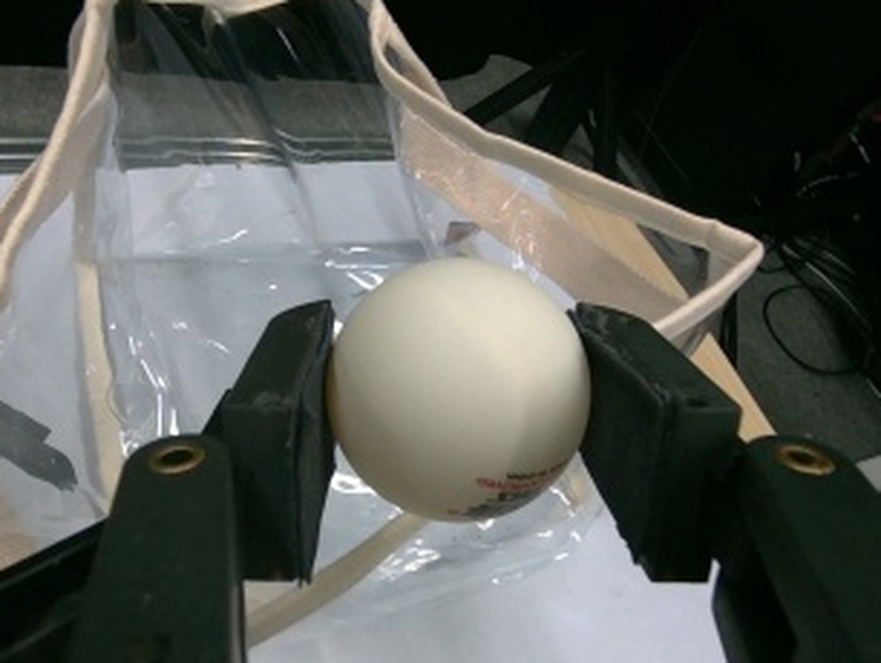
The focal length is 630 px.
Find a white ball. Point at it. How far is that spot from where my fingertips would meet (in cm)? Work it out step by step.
Where the fingertips would meet: at (451, 352), depth: about 11.2 cm
White ball: at (459, 367), depth: about 8.3 cm
Ahead = object depth - fingertip depth = 8.3 - 11.2 = -2.9 cm
Right of the fingertips: about -0.1 cm
Down from the fingertips: about 0.0 cm
Straight-line distance = sqrt(ahead^2 + right^2 + down^2) = sqrt((-2.9)^2 + (-0.1)^2 + 0.0^2) = 2.9 cm
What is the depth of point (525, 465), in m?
0.083
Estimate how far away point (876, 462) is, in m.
1.294
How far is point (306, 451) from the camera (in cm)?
7.7
